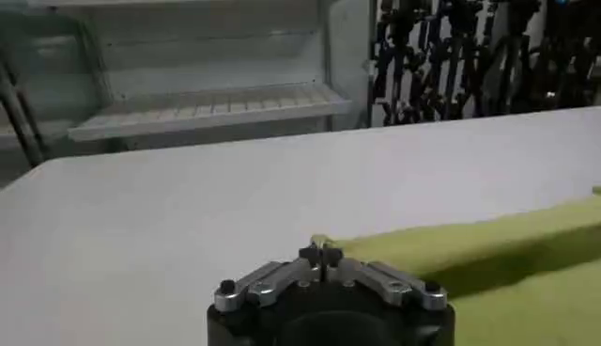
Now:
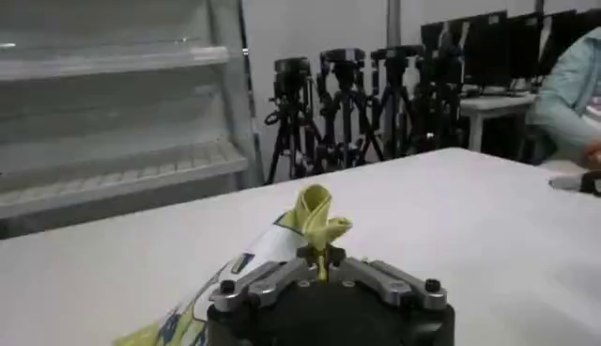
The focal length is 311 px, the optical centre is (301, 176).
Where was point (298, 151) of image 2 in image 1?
[398, 99]
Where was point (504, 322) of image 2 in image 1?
out of view
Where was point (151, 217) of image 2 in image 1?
[298, 143]
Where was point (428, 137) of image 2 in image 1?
[547, 97]
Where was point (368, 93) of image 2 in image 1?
[478, 42]
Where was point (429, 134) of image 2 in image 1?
[550, 94]
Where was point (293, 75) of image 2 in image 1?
[405, 15]
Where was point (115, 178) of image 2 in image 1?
[224, 108]
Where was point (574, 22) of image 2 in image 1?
out of view
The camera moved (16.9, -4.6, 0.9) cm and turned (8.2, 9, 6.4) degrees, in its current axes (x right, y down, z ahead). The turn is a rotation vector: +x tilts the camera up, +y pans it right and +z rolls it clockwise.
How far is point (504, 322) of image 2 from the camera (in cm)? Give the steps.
Same point in image 1: out of view, so can't triangulate
Depth by eye ≈ 26.6 cm
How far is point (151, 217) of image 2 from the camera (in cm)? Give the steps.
Same point in image 1: (298, 143)
Lens distortion: small
With the camera's turn undone = (298, 143) rotated by (-8.2, -9, -6.4) degrees = (248, 191)
Parallax in x = 248 − 151 = 97 px
Pixels from centre = 248 − 301 = -53 px
Depth = (focal length × move right − pixels from centre × move ahead) ÷ parallax = (311 × 16.9 − (-53) × 0.9) ÷ 97 = (5255.9 − (-47.7)) ÷ 97 = 5303.6 ÷ 97 = 54.7 cm
